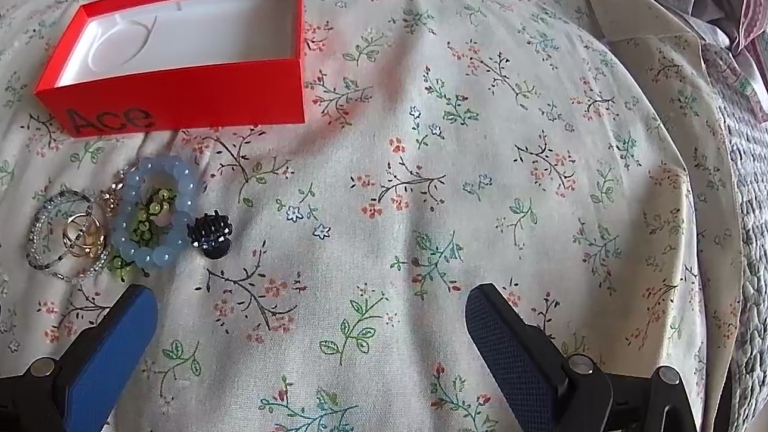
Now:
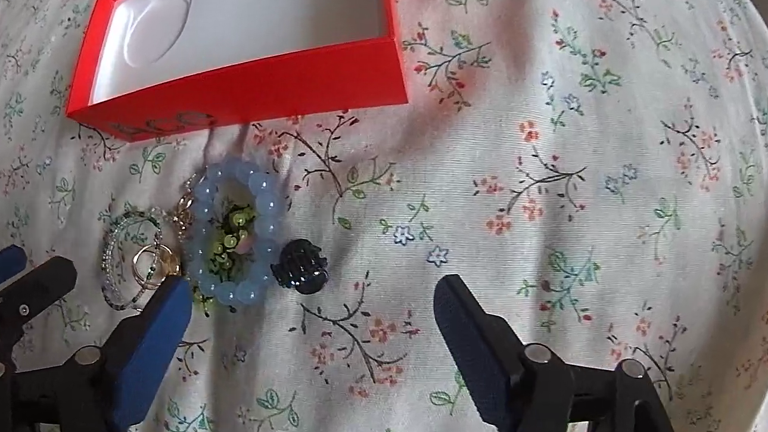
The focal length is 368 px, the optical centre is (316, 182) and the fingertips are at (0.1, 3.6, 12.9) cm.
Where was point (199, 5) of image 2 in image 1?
[158, 33]
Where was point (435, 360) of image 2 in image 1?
[322, 312]
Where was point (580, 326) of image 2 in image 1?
[450, 295]
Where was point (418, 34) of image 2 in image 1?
[318, 78]
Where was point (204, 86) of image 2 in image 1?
[153, 87]
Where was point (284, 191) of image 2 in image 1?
[202, 178]
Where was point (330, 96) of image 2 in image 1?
[246, 112]
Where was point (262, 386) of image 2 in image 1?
[168, 337]
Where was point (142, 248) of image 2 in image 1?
[71, 218]
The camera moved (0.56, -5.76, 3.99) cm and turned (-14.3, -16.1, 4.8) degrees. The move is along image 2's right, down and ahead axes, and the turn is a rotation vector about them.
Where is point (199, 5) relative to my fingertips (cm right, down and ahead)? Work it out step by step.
Same point in image 1: (158, 33)
Lens distortion: noticeable, but triangulation still works here
With the camera's turn undone = (158, 33) rotated by (14.3, 16.1, -4.8) degrees = (241, -58)
Disparity in y = -58 - 5 = -63 px
Pixels from centre = -58 - 182 = -240 px
Depth = (focal length * move down - pixels from centre * move ahead) / disparity = (368 * (-5.76) - (-240) * 3.99) / (-63) = (-2119.68 - (-957.6)) / (-63) = -1162.08 / (-63) = 18.4 cm
Right of the camera ~ -6.6 cm
Down from the camera ~ -10.1 cm
From the fingertips = (right, down, depth) - fingertips = (-6.6, -10.1, 18.4) - (0.1, 3.6, 12.9) = (-6.7, -13.7, 5.5) cm
Between the fingers? no
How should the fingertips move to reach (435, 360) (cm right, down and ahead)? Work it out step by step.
Same point in image 1: (322, 312)
Lens distortion: too large to triangulate
Depth ~ 13.7 cm
Right of the camera ~ 5.1 cm
Down from the camera ~ 7.6 cm
From the fingertips = (right, down, depth) - fingertips = (5.1, 7.6, 13.7) - (0.1, 3.6, 12.9) = (5.0, 4.0, 0.8) cm
Between the fingers? no
